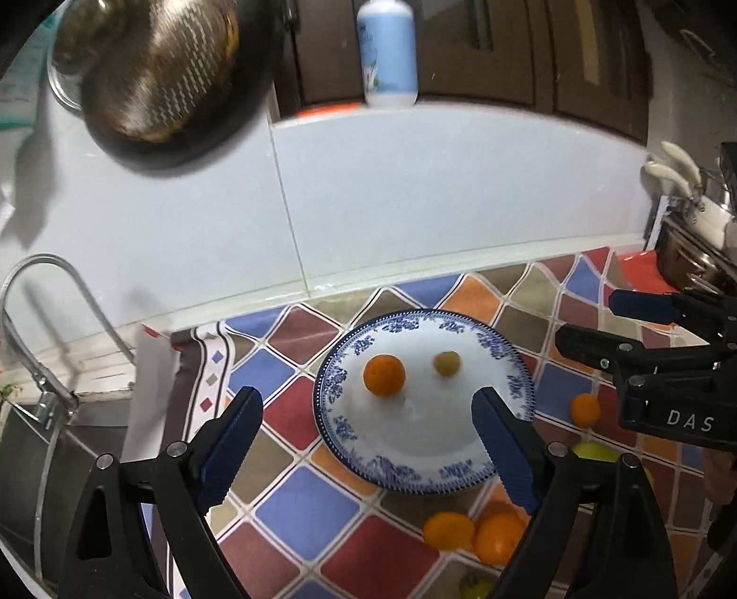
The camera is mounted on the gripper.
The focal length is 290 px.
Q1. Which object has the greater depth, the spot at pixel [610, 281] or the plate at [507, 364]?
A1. That would be the spot at pixel [610, 281].

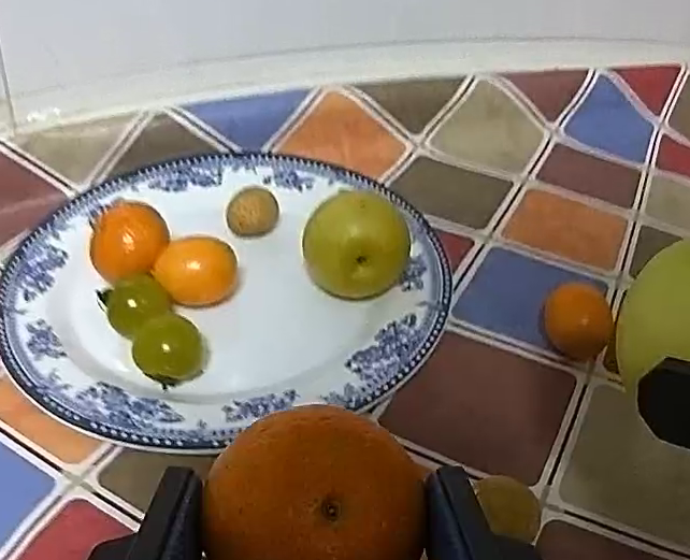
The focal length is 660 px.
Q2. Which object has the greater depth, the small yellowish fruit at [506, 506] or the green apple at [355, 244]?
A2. That would be the green apple.

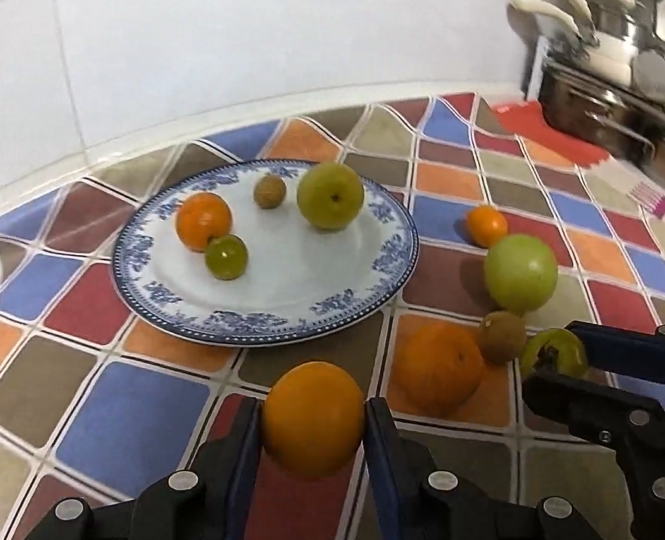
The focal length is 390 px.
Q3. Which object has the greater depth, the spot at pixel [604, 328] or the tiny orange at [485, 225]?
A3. That would be the tiny orange at [485, 225].

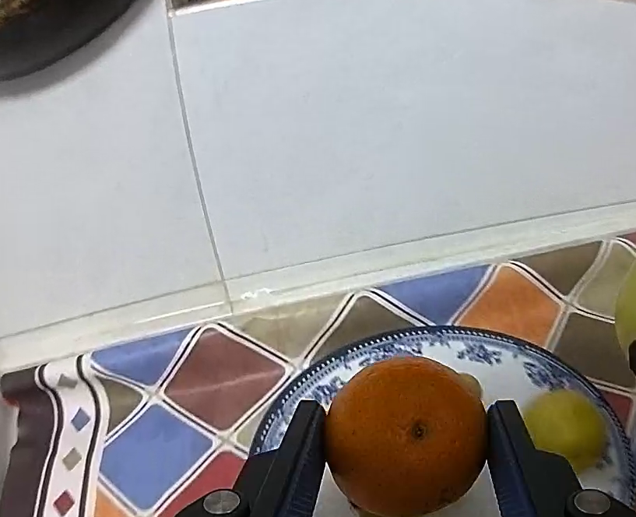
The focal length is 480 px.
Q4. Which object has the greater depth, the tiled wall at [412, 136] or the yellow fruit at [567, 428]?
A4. That would be the tiled wall.

